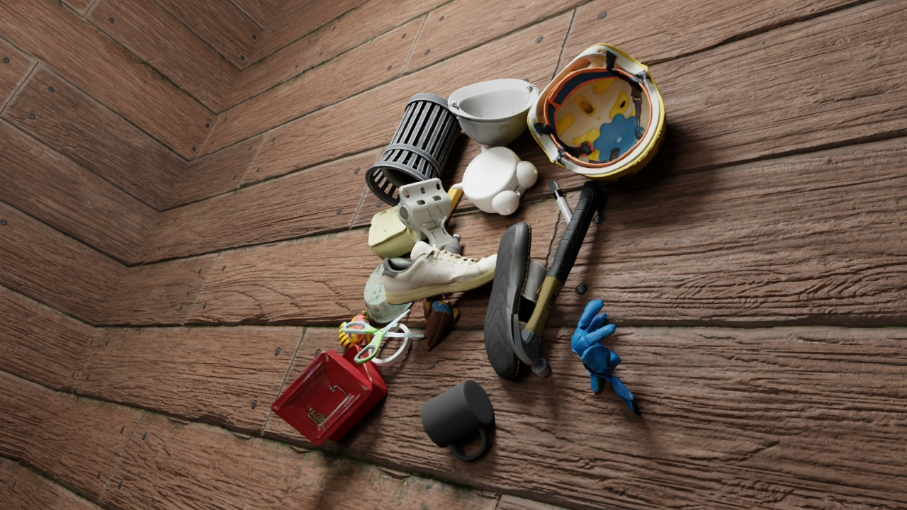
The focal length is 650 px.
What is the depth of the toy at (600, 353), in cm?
90.9
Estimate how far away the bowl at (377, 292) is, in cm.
135.9
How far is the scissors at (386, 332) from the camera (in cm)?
125.0
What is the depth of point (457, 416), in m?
0.981
